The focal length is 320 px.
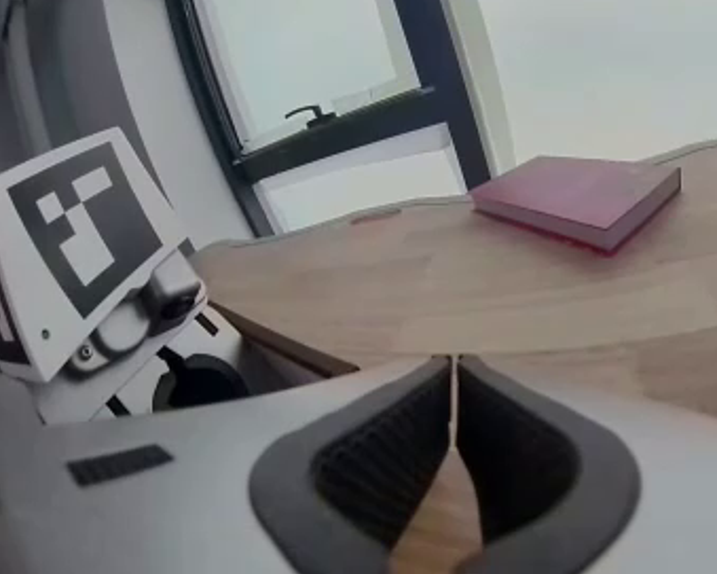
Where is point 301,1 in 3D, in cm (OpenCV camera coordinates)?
(-24.0, -85.3, 76.6)

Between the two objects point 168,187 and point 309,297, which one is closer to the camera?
point 309,297

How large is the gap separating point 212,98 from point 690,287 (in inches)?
55.13

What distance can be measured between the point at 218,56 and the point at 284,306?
113.0 cm

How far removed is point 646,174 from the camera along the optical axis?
0.800 ft

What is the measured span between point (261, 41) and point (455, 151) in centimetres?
79.6

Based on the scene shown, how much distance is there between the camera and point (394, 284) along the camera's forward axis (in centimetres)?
37.1

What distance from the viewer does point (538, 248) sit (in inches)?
11.60

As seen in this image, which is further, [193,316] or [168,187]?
[168,187]

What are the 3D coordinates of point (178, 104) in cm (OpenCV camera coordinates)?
(-69.4, -60.4, 102.9)

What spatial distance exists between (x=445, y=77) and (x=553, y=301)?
2.211 feet

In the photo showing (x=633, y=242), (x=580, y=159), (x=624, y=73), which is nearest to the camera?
(x=633, y=242)

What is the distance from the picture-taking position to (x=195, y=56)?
994 mm

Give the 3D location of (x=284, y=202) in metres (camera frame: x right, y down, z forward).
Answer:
(-0.303, -0.324, 1.274)

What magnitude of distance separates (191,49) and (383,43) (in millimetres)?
777

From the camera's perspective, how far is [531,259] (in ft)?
0.942

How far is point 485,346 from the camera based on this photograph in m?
0.234

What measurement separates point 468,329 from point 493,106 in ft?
2.380

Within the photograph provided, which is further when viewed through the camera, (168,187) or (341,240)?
(168,187)

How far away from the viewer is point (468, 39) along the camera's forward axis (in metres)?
0.617

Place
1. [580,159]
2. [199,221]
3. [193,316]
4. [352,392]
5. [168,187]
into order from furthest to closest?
[199,221], [168,187], [580,159], [193,316], [352,392]

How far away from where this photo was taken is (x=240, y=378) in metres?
0.191

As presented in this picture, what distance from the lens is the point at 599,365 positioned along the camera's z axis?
0.557ft
